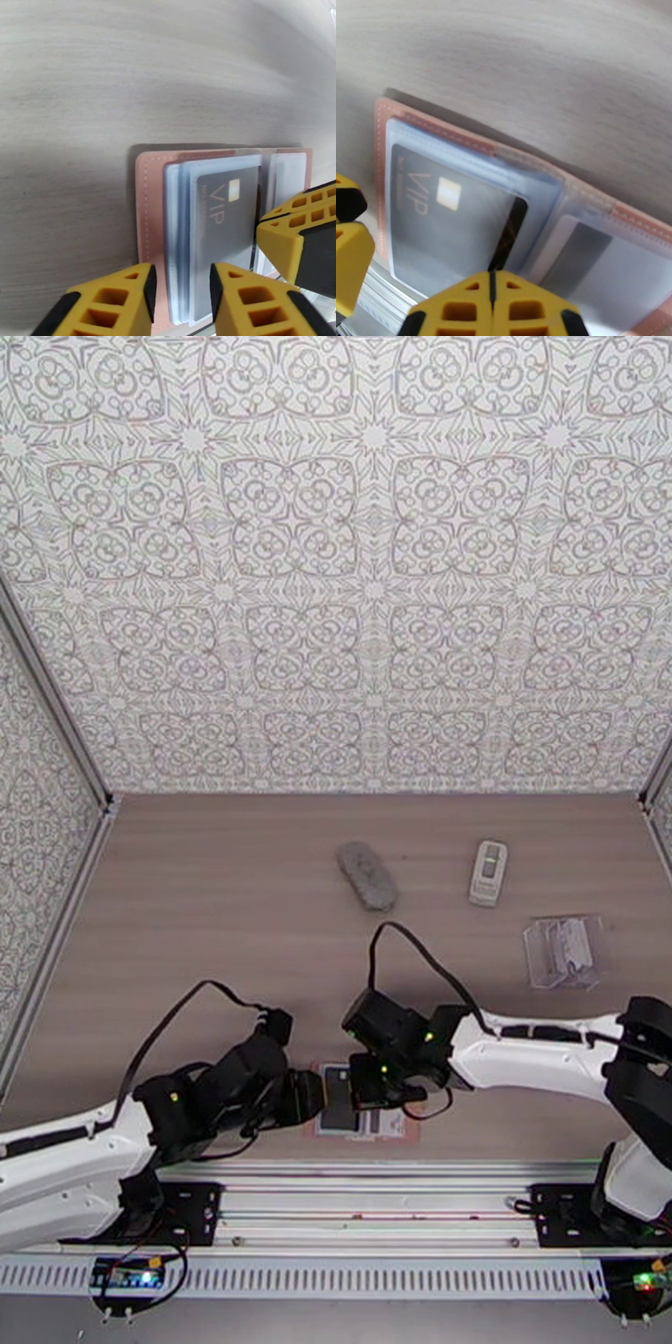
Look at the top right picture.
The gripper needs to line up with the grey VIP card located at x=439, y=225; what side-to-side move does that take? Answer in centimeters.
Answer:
left by 2.7 centimeters
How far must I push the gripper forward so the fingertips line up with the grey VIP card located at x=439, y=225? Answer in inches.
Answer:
0.8 inches
